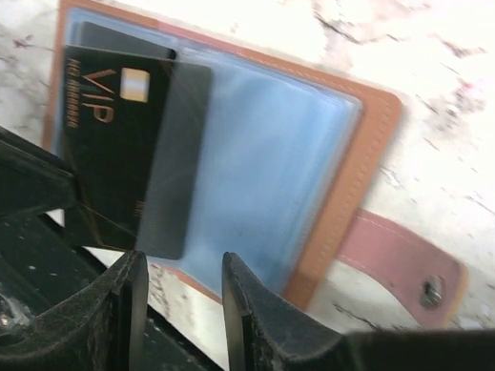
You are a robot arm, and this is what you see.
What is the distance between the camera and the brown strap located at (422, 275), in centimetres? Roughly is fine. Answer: Looks like 14 centimetres.
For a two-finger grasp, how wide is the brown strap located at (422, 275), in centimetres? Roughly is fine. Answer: About 2 centimetres across.
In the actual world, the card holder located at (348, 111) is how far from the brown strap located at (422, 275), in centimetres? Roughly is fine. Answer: Straight line: 6 centimetres.
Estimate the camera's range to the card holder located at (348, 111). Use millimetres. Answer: Looks like 144 millimetres.
